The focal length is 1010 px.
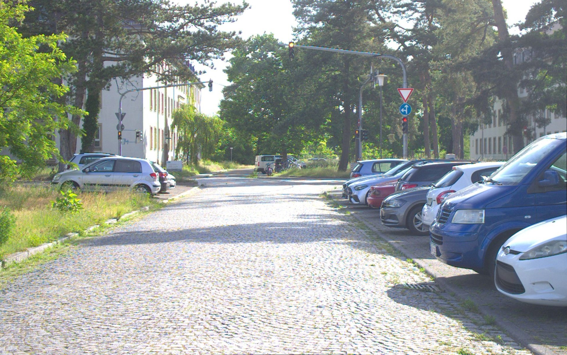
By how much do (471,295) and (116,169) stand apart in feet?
81.8

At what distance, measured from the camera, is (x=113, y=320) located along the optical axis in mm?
9397

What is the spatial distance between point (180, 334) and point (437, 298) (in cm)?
421

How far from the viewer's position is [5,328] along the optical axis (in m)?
9.18

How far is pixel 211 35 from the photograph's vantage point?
53565 mm

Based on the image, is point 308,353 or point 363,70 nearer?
point 308,353

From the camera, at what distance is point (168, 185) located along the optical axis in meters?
37.9

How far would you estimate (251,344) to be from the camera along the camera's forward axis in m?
8.45

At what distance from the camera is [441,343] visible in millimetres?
8771

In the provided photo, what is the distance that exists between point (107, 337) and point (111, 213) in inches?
613

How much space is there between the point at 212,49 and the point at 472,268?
46.1 meters

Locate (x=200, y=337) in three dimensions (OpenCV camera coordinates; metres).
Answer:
(-0.69, 1.38, 8.62)

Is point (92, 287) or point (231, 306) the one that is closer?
point (231, 306)

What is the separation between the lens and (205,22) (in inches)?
2185

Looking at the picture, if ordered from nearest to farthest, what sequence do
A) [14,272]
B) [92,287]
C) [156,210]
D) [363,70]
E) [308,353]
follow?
[308,353] → [92,287] → [14,272] → [156,210] → [363,70]

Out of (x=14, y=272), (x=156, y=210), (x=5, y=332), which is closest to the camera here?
(x=5, y=332)

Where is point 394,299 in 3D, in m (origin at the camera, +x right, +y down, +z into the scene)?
(1.29, 1.42, 11.53)

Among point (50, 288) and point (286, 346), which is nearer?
point (286, 346)

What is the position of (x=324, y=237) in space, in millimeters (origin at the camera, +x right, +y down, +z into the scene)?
(812, 1212, 19295)

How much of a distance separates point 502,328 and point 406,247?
8.17 m

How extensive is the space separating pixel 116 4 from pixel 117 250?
122 ft

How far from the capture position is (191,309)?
1003 cm

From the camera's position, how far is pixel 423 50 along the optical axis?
230 ft
